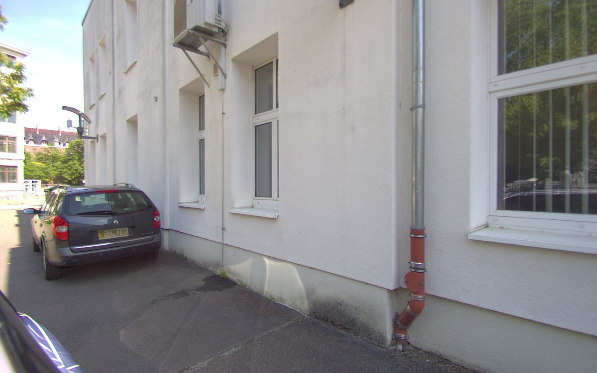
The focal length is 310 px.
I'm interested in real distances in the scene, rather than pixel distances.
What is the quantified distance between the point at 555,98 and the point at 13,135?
60469 mm

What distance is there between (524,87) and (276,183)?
300cm

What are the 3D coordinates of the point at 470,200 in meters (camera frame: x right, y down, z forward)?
(1.35, 0.11, 2.38)

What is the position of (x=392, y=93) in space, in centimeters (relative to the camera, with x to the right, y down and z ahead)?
(87, -78, 272)

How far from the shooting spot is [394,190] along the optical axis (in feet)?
8.92

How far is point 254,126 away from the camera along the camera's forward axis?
4.94 meters

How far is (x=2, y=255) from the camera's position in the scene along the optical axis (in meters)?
6.64

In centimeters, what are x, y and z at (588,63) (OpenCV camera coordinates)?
(206, -83, 217)

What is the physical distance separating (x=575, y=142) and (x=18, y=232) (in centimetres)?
1362

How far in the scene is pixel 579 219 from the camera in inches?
87.8

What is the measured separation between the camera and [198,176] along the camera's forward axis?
6.39m

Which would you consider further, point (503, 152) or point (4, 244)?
point (4, 244)

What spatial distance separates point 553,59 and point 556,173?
891 millimetres

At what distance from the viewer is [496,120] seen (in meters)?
2.55

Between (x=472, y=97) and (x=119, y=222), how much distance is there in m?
5.00

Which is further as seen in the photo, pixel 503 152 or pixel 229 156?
pixel 229 156

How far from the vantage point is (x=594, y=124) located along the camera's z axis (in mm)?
2392

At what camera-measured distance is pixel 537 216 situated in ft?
7.88

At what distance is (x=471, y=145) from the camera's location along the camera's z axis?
2.39 metres

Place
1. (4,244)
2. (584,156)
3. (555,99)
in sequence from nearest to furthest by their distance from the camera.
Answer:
(584,156) → (555,99) → (4,244)

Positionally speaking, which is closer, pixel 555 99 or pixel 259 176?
pixel 555 99

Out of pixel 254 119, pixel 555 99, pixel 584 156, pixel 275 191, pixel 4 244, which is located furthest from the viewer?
pixel 4 244

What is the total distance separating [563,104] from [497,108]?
0.54 m
